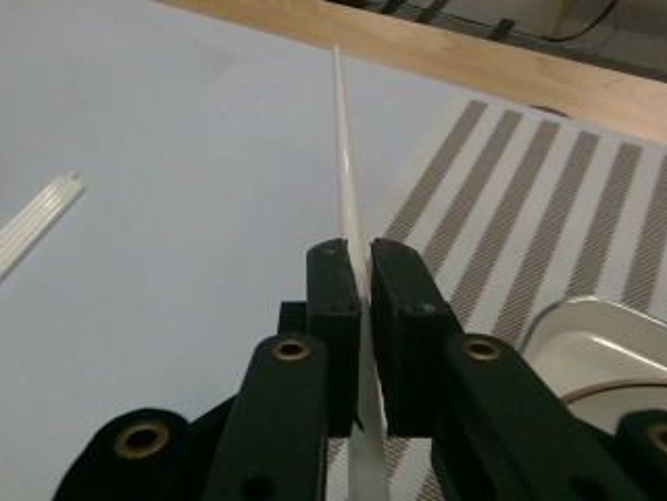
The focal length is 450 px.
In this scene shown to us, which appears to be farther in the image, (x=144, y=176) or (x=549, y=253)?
(x=144, y=176)

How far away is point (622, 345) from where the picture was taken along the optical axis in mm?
195

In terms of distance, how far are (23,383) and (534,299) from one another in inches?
9.63

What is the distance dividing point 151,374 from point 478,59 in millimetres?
322

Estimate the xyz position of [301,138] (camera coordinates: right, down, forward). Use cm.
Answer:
(-2.1, -7.1, 28.8)

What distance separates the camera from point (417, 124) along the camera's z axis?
288 millimetres

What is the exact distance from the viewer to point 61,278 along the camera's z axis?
24.1 centimetres

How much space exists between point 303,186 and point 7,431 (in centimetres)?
18.7

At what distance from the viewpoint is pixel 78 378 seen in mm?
208

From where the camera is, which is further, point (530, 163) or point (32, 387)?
point (530, 163)

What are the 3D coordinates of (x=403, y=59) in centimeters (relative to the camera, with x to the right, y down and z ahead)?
(5.5, -15.2, 36.1)

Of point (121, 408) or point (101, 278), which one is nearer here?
point (121, 408)

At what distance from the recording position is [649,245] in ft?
0.742

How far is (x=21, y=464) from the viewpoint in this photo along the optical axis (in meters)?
0.189

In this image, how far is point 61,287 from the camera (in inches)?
9.38

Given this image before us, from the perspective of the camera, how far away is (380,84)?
313mm

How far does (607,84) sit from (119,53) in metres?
0.374

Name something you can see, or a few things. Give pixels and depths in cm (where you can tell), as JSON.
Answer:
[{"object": "stick", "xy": [344, 147]}, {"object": "white dish", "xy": [611, 322], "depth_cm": 19.2}]
